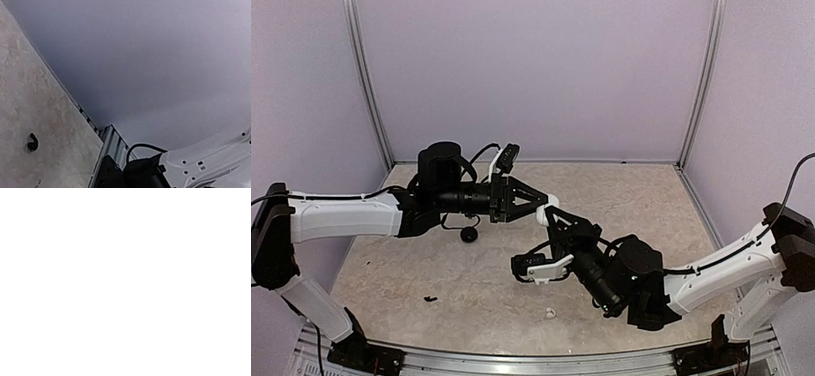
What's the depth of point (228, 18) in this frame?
approximately 24.4 inches
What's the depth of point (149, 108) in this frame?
approximately 29.0 inches
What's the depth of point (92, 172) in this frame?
approximately 23.6 inches
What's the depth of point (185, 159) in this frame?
approximately 19.6 inches
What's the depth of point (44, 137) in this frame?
approximately 20.3 inches
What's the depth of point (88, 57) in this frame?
approximately 27.5 inches
